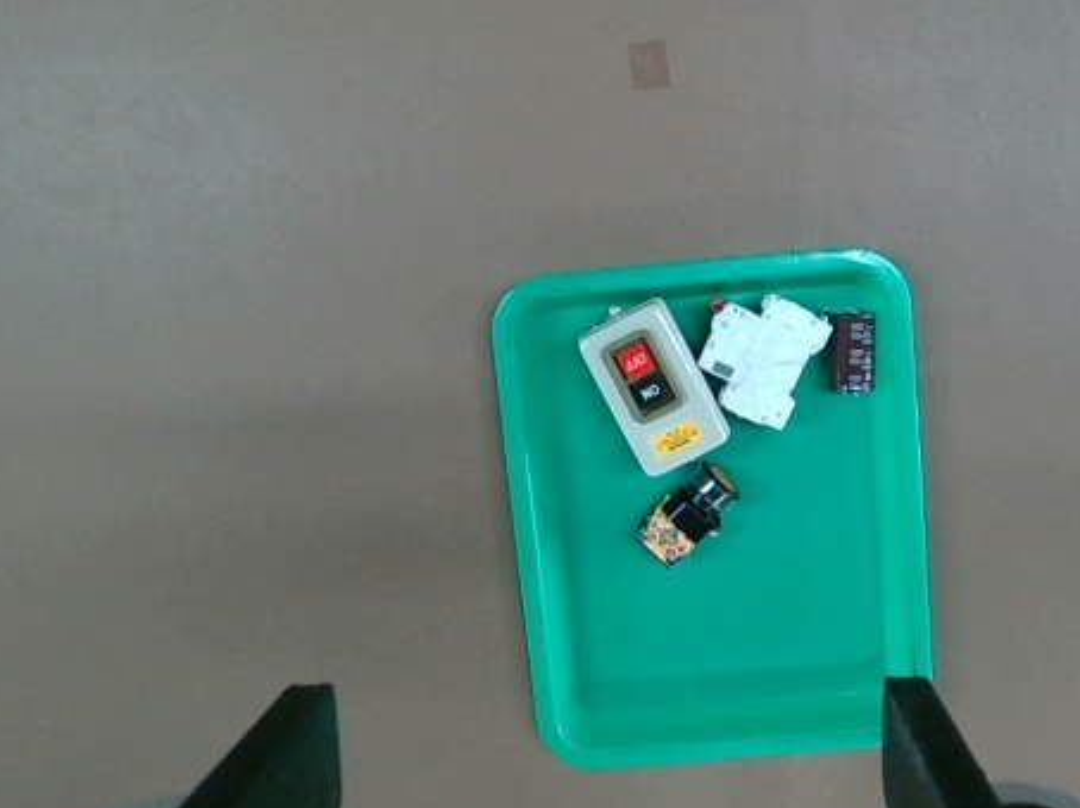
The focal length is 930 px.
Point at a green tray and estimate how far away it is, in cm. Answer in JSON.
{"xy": [757, 647], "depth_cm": 63.3}
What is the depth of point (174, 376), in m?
0.62
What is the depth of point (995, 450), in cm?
61.9
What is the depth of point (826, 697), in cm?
63.5
